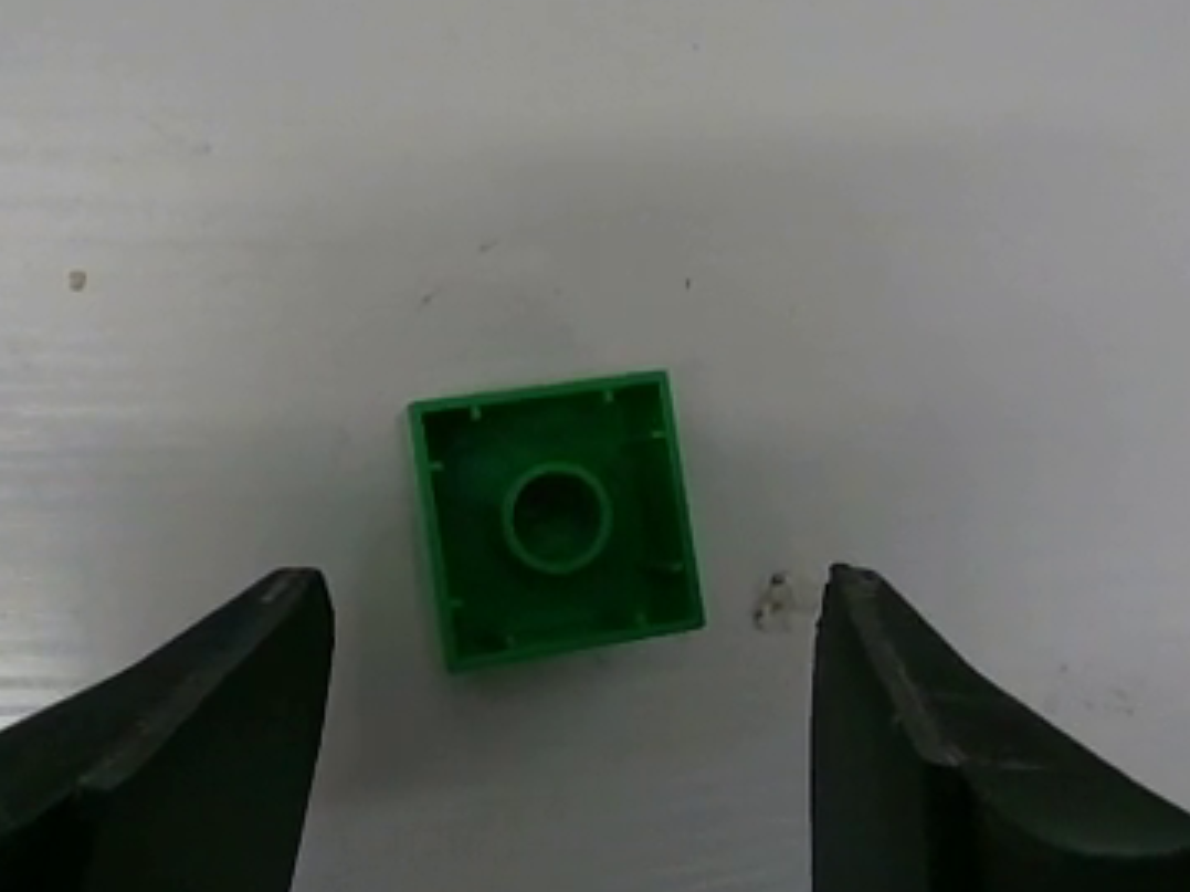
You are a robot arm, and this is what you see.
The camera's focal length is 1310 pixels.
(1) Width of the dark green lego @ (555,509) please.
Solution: 3.2 cm
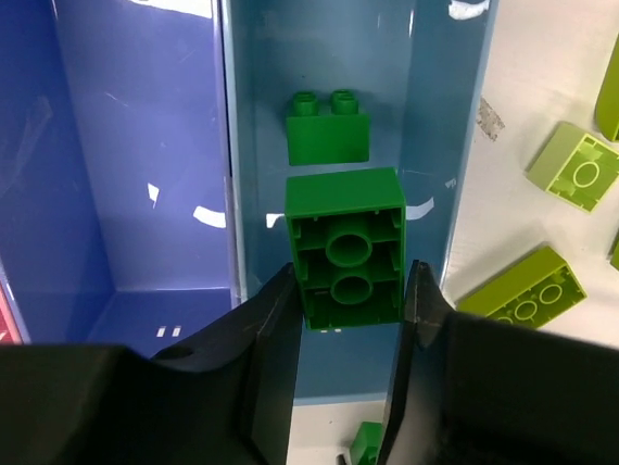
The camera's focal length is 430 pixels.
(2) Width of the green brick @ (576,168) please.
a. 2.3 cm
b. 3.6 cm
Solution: b
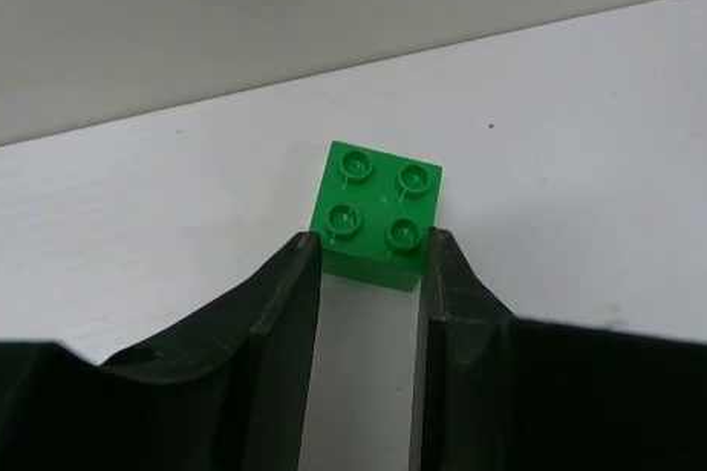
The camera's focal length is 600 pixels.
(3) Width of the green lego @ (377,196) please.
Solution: 2.8 cm
